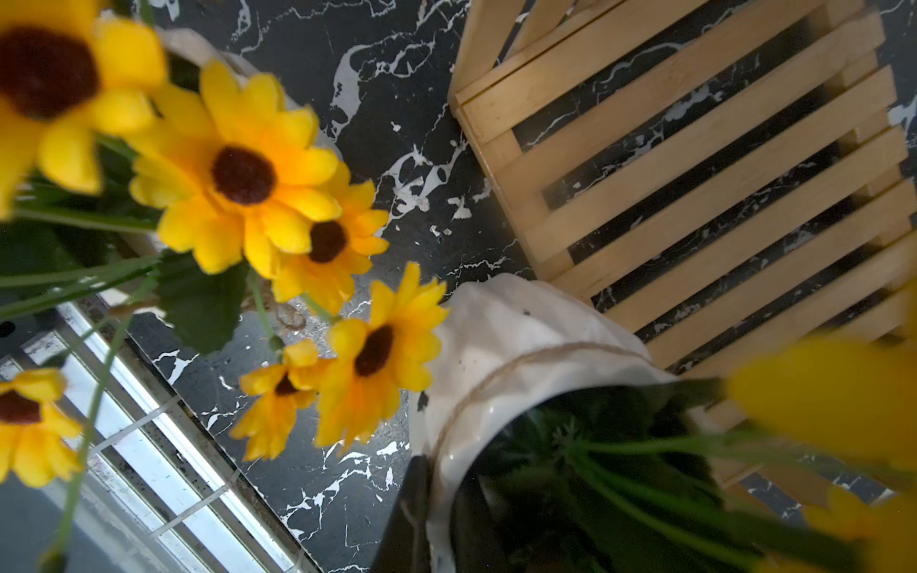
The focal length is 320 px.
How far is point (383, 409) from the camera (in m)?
0.075
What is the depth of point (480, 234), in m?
0.190
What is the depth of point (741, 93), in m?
0.167
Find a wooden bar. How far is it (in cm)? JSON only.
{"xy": [807, 70], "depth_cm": 16.7}
